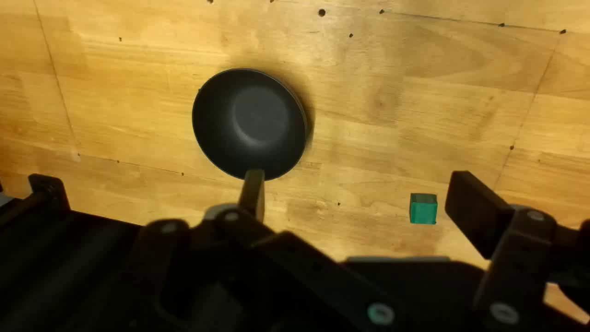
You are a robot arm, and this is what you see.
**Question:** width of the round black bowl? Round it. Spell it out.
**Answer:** Seven inches.

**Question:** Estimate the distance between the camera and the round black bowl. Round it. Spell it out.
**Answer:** Twenty-two inches.

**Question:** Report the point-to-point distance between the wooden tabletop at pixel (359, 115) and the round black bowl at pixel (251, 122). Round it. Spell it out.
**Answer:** Seven inches.

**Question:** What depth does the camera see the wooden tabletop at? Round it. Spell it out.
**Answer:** Twenty inches.

